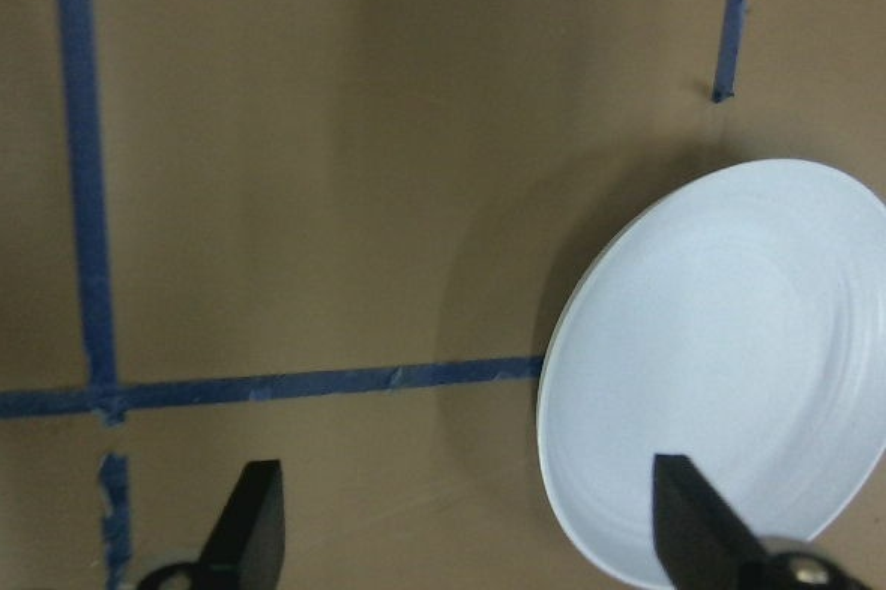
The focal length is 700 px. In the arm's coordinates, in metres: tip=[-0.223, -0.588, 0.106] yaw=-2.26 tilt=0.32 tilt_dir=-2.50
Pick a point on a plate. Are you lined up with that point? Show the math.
Plate: pixel (721, 335)
Where the gripper would land: (352, 332)
Gap right in the picture: about 0.172 m
Gap up in the picture: about -0.024 m
Picture right, in the arm's axes = (cos(yaw), sin(yaw)) = (cos(-2.26), sin(-2.26)) = (-0.636, -0.772)
Picture up, in the arm's axes = (-sin(yaw), cos(yaw)) = (0.772, -0.636)
Move = gap right * picture right + gap up * picture up = 0.172 * (-0.636, -0.772) + (-0.024) * (0.772, -0.636) = (-0.128, -0.118) m
Target = tip + move = (-0.223, -0.588) + (-0.128, -0.118) = (-0.351, -0.706) m
Distance to move = sqrt((-0.128)^2 + (-0.118)^2) = 0.174 m
Lined up (within 0.02 m)? 0.174 >= 0.02, so no
